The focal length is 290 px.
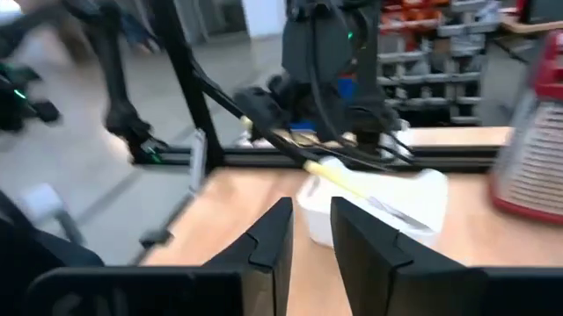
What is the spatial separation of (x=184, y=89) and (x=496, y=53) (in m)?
3.991

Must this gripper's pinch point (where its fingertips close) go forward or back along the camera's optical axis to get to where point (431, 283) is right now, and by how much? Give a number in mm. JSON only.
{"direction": "back", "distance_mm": 64}

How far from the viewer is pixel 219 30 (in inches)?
209.66

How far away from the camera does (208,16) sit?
5243mm

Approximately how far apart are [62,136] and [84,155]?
0.814 m

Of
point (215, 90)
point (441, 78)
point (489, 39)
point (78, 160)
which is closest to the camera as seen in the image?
point (215, 90)

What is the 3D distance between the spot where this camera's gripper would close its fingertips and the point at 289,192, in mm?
478

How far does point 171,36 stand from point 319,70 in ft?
1.334

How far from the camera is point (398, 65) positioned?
201.9cm

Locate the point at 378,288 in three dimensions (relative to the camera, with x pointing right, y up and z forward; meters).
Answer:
(0.022, -0.029, 0.065)

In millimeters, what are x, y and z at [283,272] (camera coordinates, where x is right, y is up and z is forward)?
(0, -29, 72)

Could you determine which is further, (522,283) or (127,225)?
(127,225)

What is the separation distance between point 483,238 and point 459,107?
1.962 metres

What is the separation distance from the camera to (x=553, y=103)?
354 mm

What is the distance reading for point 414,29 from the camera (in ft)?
6.199

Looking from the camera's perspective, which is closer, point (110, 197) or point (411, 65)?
point (411, 65)

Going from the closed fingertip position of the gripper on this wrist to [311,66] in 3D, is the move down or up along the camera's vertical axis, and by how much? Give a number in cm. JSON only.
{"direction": "up", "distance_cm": 10.6}

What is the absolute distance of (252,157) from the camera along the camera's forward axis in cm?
69.5

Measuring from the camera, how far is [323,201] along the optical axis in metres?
0.466

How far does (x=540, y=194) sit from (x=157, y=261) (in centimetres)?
60.2

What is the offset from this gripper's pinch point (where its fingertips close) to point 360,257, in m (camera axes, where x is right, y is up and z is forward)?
(0.010, -0.007, -0.035)

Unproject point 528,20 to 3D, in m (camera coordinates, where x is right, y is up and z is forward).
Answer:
(1.359, 0.774, 1.554)

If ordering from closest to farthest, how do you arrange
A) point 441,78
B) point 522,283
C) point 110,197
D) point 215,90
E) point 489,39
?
point 522,283 → point 215,90 → point 489,39 → point 441,78 → point 110,197

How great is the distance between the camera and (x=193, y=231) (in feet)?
1.758

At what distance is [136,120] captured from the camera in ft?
2.432

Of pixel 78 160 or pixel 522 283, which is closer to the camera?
pixel 522 283

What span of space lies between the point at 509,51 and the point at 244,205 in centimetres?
416.1
